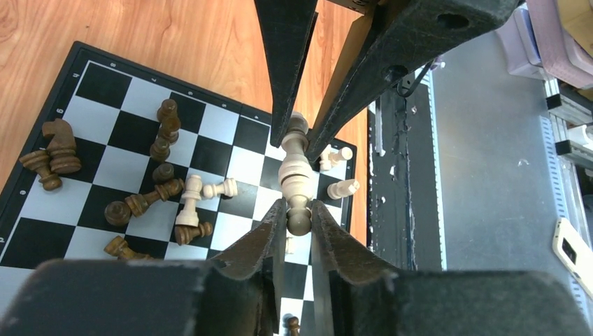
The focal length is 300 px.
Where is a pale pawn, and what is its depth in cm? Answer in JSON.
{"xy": [225, 188], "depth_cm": 25.9}
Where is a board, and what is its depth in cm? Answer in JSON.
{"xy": [108, 94], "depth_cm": 24.2}
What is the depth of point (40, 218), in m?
0.205
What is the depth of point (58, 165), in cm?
20.4
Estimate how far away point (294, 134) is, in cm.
16.5
